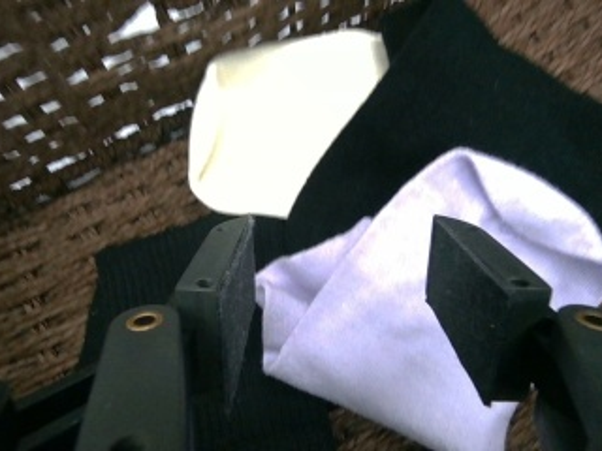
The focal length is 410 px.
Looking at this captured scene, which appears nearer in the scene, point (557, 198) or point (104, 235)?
point (557, 198)

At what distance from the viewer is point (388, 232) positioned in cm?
13.1

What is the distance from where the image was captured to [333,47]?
0.569ft

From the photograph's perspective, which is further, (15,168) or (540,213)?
(15,168)

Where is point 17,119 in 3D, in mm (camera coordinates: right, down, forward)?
(-102, -38, 145)

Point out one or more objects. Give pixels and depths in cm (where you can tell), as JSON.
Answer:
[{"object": "wicker basket", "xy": [15, 233], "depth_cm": 17.7}, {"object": "lavender sock", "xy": [427, 311]}, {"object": "black cloth", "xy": [523, 123], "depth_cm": 13.8}]

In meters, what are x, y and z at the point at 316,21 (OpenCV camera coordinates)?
(0.007, -0.088, 0.174)

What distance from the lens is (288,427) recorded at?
0.141 meters

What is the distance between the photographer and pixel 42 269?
172 millimetres

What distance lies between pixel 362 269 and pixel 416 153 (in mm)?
46

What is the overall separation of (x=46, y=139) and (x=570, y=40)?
23.6cm

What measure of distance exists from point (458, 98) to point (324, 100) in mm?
55

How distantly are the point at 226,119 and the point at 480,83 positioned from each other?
95 millimetres

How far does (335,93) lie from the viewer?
0.170 meters

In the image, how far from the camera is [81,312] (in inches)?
6.51

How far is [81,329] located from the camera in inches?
6.42

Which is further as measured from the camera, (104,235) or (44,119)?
(104,235)

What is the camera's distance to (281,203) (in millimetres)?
163
